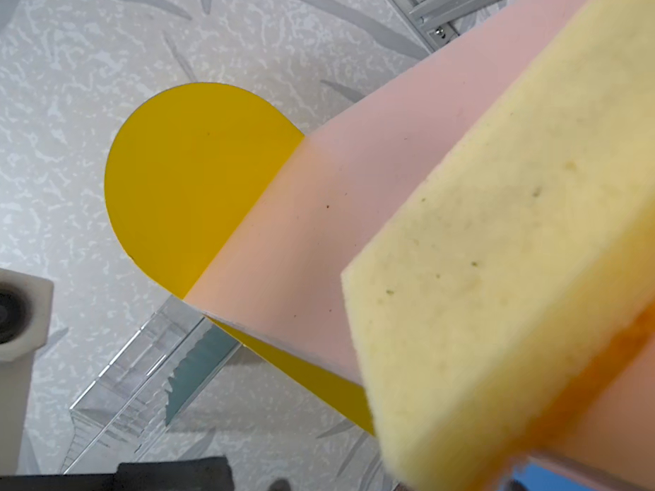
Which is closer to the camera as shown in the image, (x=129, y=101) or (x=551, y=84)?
(x=551, y=84)

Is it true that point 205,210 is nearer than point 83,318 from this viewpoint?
Yes

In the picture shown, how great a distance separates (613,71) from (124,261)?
620 mm

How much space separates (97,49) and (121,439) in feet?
1.500

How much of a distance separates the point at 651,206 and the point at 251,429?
713 mm

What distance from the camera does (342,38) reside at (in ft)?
2.011

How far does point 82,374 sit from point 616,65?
692mm

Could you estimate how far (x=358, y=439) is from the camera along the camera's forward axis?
748 millimetres

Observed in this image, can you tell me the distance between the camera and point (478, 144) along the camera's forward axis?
0.123 m

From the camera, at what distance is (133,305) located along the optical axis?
0.646 m

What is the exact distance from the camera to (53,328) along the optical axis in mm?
635

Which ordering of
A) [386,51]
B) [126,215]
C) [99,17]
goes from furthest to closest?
[386,51] → [99,17] → [126,215]

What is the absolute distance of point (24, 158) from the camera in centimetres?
58.7

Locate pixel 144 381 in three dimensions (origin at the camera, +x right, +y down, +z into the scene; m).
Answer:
(-0.231, 0.165, 0.666)

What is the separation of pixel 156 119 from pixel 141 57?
16.2 cm

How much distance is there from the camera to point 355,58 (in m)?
0.621

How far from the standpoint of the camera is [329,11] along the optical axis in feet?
1.980

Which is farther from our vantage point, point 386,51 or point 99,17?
point 386,51

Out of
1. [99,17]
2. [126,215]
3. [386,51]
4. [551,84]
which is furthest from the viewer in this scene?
[386,51]

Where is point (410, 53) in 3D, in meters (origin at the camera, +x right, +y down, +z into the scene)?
(0.116, -0.245, 0.631)

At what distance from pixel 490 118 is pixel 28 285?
18.9 cm

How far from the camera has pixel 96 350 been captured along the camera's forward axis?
65.0cm

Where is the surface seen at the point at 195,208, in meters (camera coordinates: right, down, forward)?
(-0.122, -0.034, 0.477)
